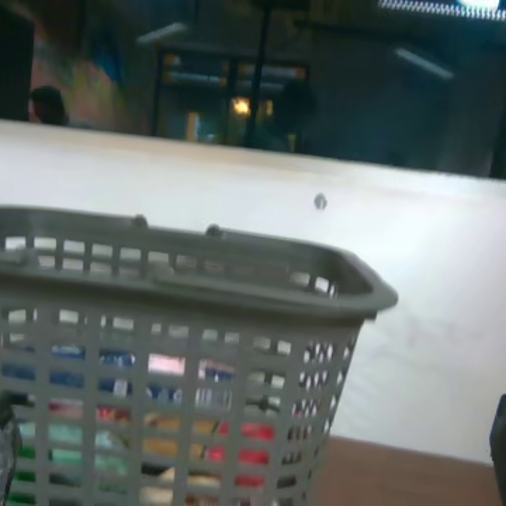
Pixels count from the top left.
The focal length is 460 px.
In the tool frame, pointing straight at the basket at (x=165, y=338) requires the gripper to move down.
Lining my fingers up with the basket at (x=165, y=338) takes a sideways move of 66 mm left.
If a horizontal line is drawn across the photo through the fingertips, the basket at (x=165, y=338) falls above it.
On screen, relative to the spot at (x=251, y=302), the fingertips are lower.
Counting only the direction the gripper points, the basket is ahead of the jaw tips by 191 mm.
